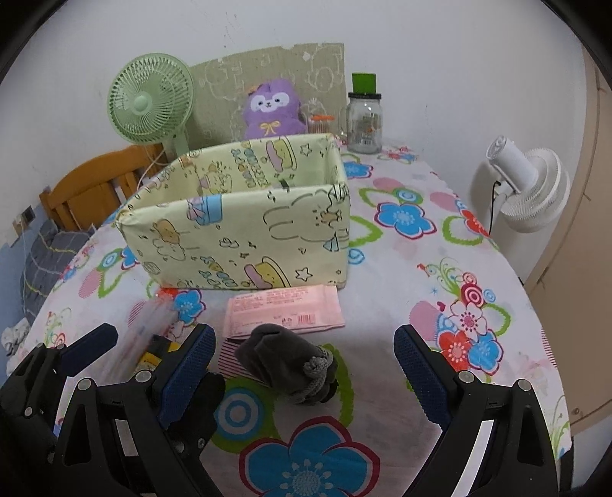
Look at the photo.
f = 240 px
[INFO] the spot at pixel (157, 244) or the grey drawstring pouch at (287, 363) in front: grey drawstring pouch at (287, 363)
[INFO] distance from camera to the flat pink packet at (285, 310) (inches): 7
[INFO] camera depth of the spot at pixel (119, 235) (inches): 13
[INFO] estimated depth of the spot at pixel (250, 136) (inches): 18
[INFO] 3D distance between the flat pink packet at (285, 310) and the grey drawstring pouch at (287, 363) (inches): 3
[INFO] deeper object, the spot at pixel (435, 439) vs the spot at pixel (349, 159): spot at pixel (349, 159)
